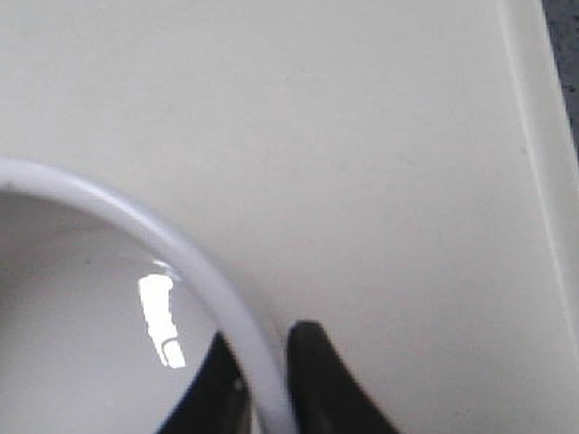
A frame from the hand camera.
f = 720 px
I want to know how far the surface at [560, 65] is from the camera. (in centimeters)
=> 25.1 cm
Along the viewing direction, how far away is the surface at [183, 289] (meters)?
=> 0.173 m
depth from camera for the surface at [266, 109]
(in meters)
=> 0.228 m
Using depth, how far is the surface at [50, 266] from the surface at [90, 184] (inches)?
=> 2.8 in
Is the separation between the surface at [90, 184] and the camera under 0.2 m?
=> Yes
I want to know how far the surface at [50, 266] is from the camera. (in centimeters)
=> 16.8 cm
